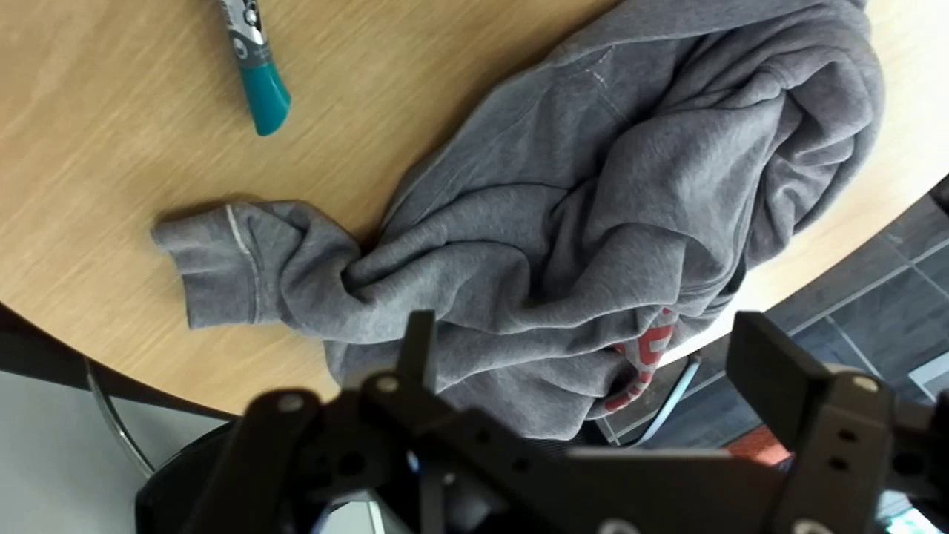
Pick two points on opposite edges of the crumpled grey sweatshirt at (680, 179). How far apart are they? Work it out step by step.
True size ≈ 40.0 cm
Edges: (325, 350), (883, 82)
Apparent size = √((883 - 325)² + (350 - 82)²) = 619 px
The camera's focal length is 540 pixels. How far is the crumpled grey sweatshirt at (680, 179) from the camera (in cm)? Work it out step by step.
Depth = focal length · true size / apparent size = 540 · 40.0 / 619 = 34.9 cm
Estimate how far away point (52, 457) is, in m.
1.032
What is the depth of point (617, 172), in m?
0.348
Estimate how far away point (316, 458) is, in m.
0.108
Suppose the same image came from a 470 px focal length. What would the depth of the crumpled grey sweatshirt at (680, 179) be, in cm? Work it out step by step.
Depth = focal length · true size / apparent size = 470 · 40.0 / 619 = 30.4 cm
